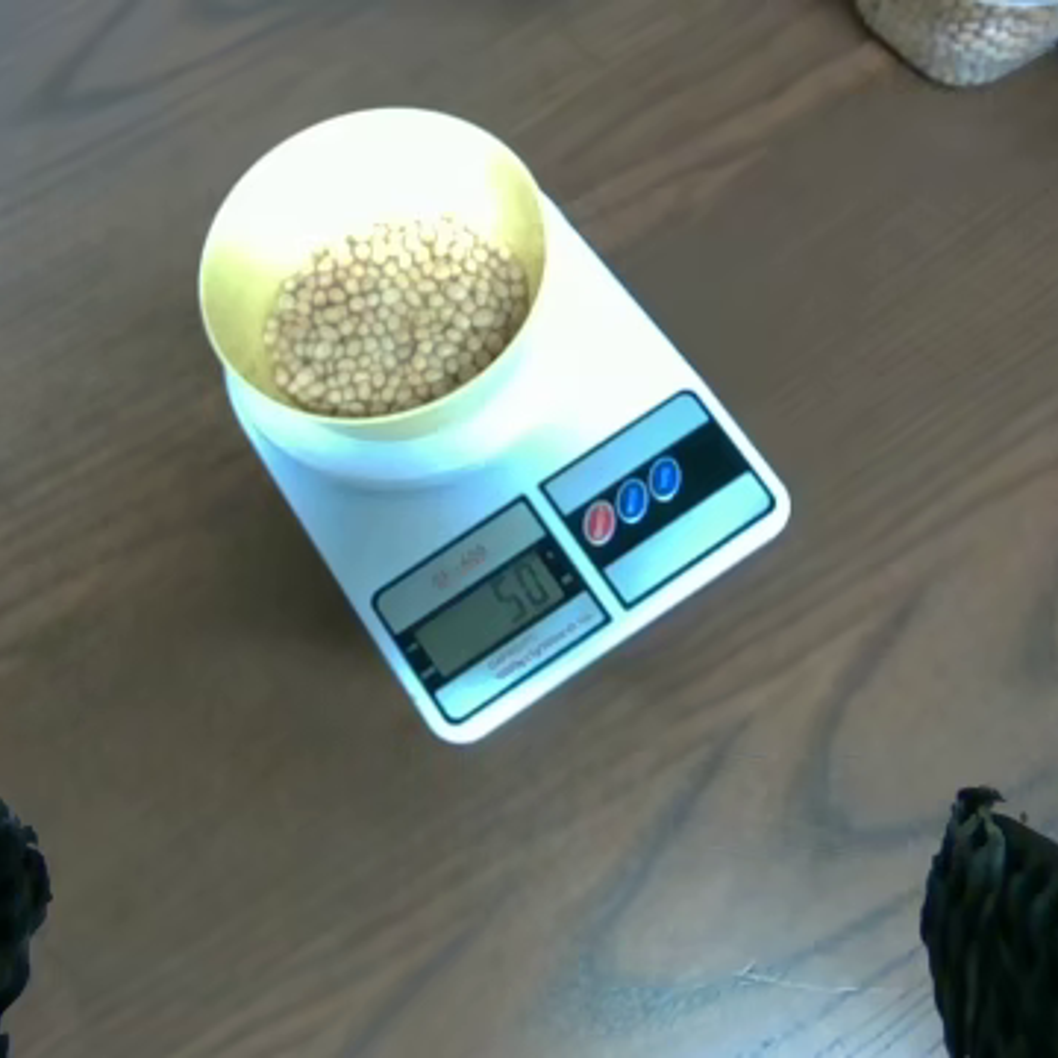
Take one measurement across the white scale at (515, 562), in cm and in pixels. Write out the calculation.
Real size ~ 15.0 cm
Edges: (335, 574), (675, 347)
Size in pixels = sqrt((675 - 335)**2 + (574 - 347)**2) = 409 px
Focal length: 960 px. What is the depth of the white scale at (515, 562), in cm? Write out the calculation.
Depth = focal length * real size / size in pixels = 960 * 15.0 / 409 = 35.2 cm
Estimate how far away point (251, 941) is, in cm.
32.6
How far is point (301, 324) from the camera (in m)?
0.344
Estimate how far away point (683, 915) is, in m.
0.314
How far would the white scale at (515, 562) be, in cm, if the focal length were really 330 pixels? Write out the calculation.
Depth = focal length * real size / size in pixels = 330 * 15.0 / 409 = 12.1 cm
